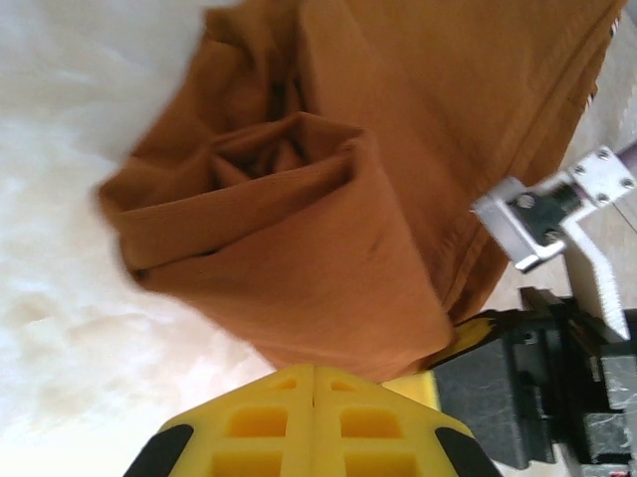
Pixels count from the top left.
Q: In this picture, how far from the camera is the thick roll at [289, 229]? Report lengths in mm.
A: 140 millimetres
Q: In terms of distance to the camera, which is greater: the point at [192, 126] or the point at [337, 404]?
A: The point at [192, 126]
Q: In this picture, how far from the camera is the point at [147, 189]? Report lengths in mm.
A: 179 millimetres
